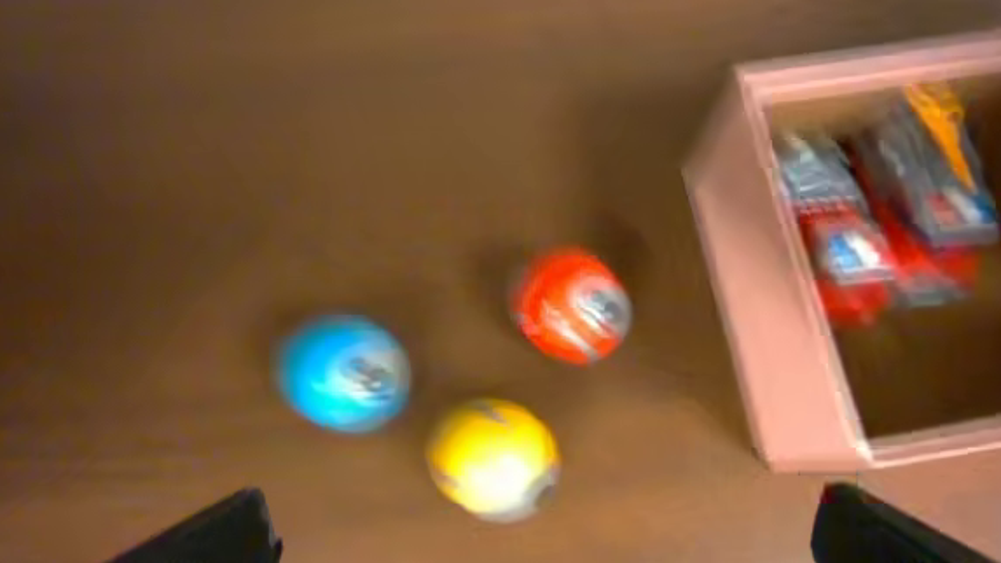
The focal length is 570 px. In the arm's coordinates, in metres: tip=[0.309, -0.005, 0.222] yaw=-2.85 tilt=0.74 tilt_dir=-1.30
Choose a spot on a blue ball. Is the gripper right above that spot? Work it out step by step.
Blue ball: at (341, 371)
Spot straight below the gripper: (538, 495)
Gap right in the image ≈ -0.100 m
Gap up in the image ≈ 0.058 m
Image right, in the arm's axes = (cos(yaw), sin(yaw)) = (cos(-2.85), sin(-2.85)) = (-0.958, -0.287)
Image up, in the arm's axes = (-sin(yaw), cos(yaw)) = (0.287, -0.958)
Move = gap right * image right + gap up * image up = -0.100 * (-0.958, -0.287) + 0.058 * (0.287, -0.958) = (0.112, -0.027) m
Target = tip + move = (0.309, -0.005) + (0.112, -0.027) = (0.421, -0.032) m
Length of the move = sqrt(0.112^2 + (-0.027)^2) = 0.115 m
Lined up (within 0.02 m)? 0.115 >= 0.02, so no
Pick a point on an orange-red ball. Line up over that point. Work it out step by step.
Orange-red ball: at (570, 305)
Spot straight below the gripper: (538, 495)
Gap right in the image ≈ 0.014 m
Gap up in the image ≈ 0.095 m
Image right, in the arm's axes = (cos(yaw), sin(yaw)) = (cos(-2.85), sin(-2.85)) = (-0.958, -0.287)
Image up, in the arm's axes = (-sin(yaw), cos(yaw)) = (0.287, -0.958)
Move = gap right * image right + gap up * image up = 0.014 * (-0.958, -0.287) + 0.095 * (0.287, -0.958) = (0.014, -0.095) m
Target = tip + move = (0.309, -0.005) + (0.014, -0.095) = (0.323, -0.100) m
Length of the move = sqrt(0.014^2 + (-0.095)^2) = 0.096 m
Already lined up (within 0.02 m)? 0.096 >= 0.02, so no
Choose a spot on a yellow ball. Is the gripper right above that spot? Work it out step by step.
Yellow ball: at (491, 458)
Spot straight below the gripper: (538, 495)
Gap right in the image ≈ -0.023 m
Gap up in the image ≈ 0.017 m
Image right, in the arm's axes = (cos(yaw), sin(yaw)) = (cos(-2.85), sin(-2.85)) = (-0.958, -0.287)
Image up, in the arm's axes = (-sin(yaw), cos(yaw)) = (0.287, -0.958)
Move = gap right * image right + gap up * image up = -0.023 * (-0.958, -0.287) + 0.017 * (0.287, -0.958) = (0.027, -0.010) m
Target = tip + move = (0.309, -0.005) + (0.027, -0.010) = (0.336, -0.015) m
Length of the move = sqrt(0.027^2 + (-0.010)^2) = 0.029 m
Lined up (within 0.02 m)? 0.029 >= 0.02, so no
